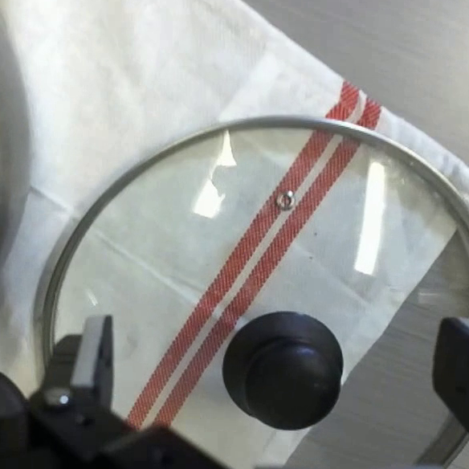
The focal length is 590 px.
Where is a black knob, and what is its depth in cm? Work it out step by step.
Position in the image: (283, 356)
Edge pixels: (223, 362), (341, 377)
Apparent size = sqrt((341 - 223)**2 + (377 - 362)**2) = 119 px
Actual size ~ 5.8 cm
Distance = focal length * actual size / apparent size = 590 * 5.8 / 119 = 28.8 cm
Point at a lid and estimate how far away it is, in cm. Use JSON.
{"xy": [279, 254], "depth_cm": 31.6}
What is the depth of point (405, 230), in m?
0.31
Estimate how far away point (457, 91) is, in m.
0.30
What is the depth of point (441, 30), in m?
0.29
